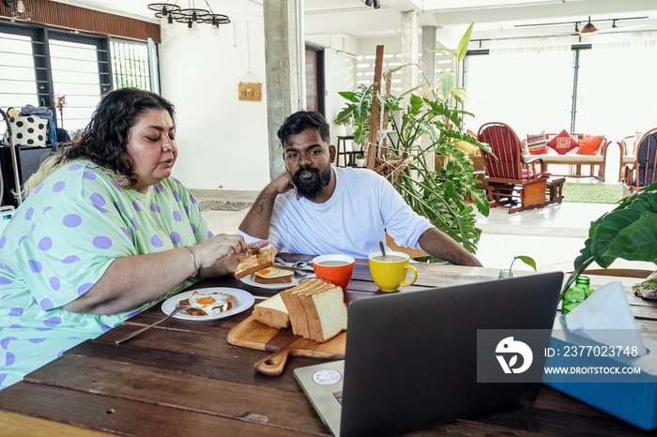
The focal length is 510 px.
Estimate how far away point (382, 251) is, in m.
1.379
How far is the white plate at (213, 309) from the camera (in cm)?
130.9
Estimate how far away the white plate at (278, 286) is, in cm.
146.5
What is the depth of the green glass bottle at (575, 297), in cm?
107.9
